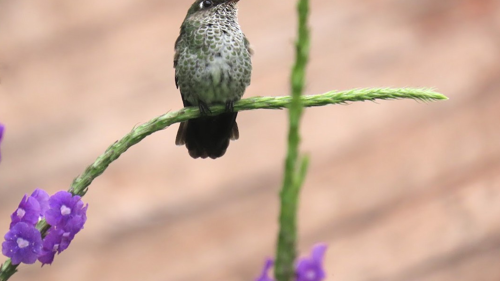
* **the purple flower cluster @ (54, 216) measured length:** 3.7 centimeters.
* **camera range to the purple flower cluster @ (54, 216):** 40.1 centimeters.
